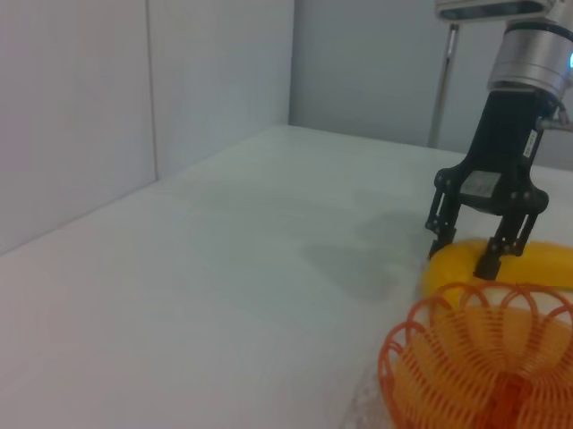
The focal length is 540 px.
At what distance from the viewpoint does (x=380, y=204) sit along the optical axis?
0.62 metres

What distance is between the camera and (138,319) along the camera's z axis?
39.2 centimetres

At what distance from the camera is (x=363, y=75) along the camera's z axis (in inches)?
36.06

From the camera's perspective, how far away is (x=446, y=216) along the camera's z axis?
17.97 inches

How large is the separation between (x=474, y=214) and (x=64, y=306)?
1.398ft

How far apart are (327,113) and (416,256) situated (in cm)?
51.5

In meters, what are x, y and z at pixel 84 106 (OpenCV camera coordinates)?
(-0.188, -0.106, 0.527)

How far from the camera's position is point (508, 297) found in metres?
0.36

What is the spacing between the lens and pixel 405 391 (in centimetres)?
29.4

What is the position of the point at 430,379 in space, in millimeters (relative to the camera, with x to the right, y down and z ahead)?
(85, 93, 313)

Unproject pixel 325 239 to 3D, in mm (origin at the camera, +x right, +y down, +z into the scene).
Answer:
(43, 22, 526)

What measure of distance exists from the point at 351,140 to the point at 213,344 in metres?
0.56

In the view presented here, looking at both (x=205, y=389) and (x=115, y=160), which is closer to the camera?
(x=205, y=389)

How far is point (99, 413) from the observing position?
30.8cm

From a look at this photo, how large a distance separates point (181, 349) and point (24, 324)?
0.11m

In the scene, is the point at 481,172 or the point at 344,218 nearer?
the point at 481,172

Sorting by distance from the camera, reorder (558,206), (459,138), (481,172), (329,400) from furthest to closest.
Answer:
1. (459,138)
2. (558,206)
3. (481,172)
4. (329,400)

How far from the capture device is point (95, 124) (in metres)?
0.54

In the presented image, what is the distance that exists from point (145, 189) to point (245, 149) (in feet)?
0.68

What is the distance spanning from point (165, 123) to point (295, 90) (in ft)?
1.27

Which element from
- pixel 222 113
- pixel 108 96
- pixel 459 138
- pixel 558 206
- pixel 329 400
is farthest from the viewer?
pixel 459 138

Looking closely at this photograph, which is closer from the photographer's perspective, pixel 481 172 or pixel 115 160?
pixel 481 172

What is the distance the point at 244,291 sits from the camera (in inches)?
17.06
